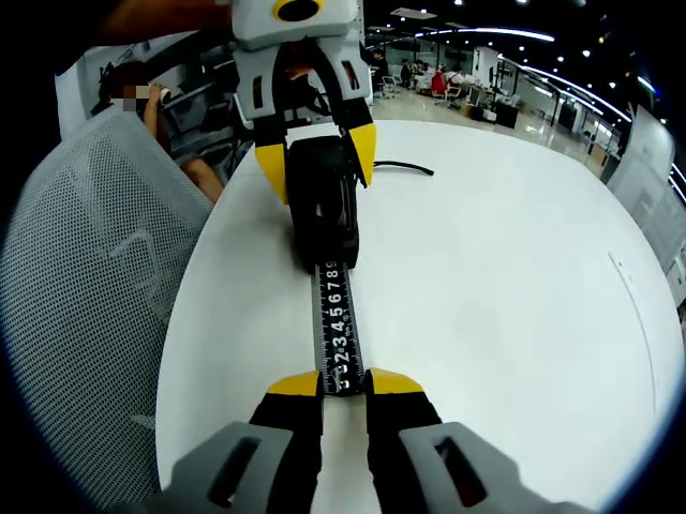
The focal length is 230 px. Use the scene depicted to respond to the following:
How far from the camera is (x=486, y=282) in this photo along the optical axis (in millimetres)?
162

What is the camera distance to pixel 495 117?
2.823 meters

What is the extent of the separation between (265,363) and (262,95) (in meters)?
0.183

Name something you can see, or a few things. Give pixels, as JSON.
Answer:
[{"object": "black cable", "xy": [405, 165]}]

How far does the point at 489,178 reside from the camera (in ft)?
0.885

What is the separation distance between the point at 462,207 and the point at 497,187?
0.328ft

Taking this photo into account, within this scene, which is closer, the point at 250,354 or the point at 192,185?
the point at 250,354

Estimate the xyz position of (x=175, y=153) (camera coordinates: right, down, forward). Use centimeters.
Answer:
(-88.5, -57.4, 81.2)

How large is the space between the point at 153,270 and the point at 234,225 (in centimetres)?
10.2

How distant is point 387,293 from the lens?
0.527 ft

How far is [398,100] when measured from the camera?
3.463 metres

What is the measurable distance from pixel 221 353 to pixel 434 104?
16.316 feet

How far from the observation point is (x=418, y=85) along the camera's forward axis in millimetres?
3628

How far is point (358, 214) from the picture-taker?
0.217m

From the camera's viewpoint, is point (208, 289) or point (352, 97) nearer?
point (352, 97)

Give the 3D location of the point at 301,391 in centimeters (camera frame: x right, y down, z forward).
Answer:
(-1.8, 5.2, 8.1)

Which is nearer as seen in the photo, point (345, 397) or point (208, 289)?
point (345, 397)

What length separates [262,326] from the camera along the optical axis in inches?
5.81
